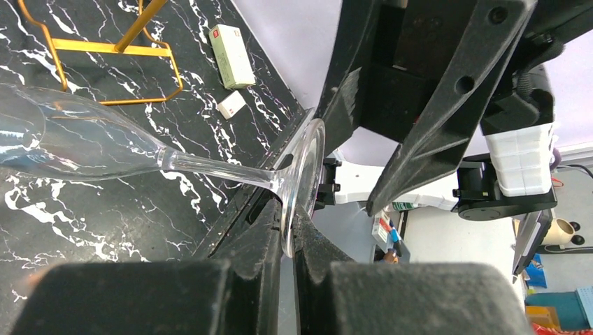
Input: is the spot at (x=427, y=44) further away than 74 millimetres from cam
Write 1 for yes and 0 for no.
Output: 1
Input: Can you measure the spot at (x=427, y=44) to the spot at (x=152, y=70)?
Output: 425 millimetres
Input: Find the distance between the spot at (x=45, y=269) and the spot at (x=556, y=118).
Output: 875 millimetres
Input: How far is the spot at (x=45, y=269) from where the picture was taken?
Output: 321 millimetres
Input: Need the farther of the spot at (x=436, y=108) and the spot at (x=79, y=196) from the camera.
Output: the spot at (x=79, y=196)
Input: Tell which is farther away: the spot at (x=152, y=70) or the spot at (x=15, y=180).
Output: the spot at (x=152, y=70)
